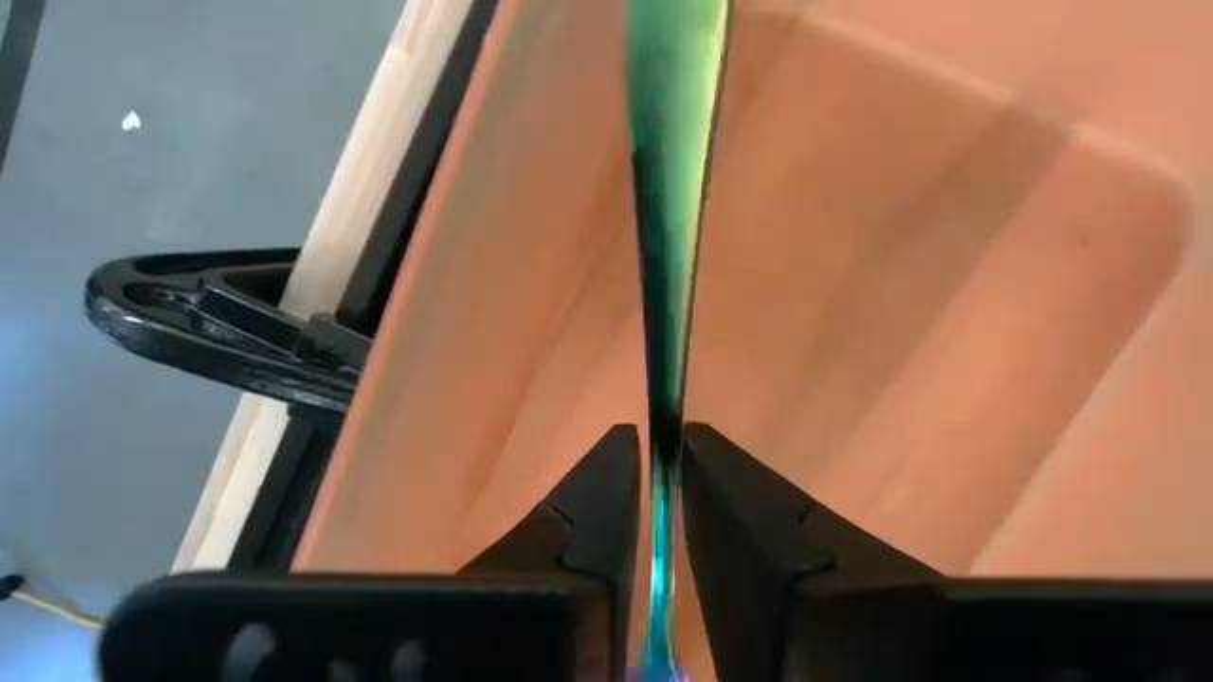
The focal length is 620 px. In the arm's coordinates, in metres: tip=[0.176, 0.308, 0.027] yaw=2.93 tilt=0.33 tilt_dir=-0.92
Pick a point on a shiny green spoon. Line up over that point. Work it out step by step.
Shiny green spoon: at (675, 190)
Where the gripper would land: (692, 410)
Error right in the image ≈ 0.005 m (measured parallel to the ground, though from here the point appears left of the landing spot)
Error up in the image ≈ 0.043 m
Image right, in the arm's axes = (cos(yaw), sin(yaw)) = (cos(2.93), sin(2.93)) = (-0.978, 0.210)
Image up, in the arm's axes = (-sin(yaw), cos(yaw)) = (-0.210, -0.978)
Move = error right * image right + error up * image up = 0.005 * (-0.978, 0.210) + 0.043 * (-0.210, -0.978) = (-0.014, -0.041) m
Goal = tip + move = (0.176, 0.308) + (-0.014, -0.041) = (0.162, 0.267) m
Length of the move = sqrt((-0.014)^2 + (-0.041)^2) = 0.043 m
Already lined up (within 0.02 m)? 0.043 >= 0.02, so no
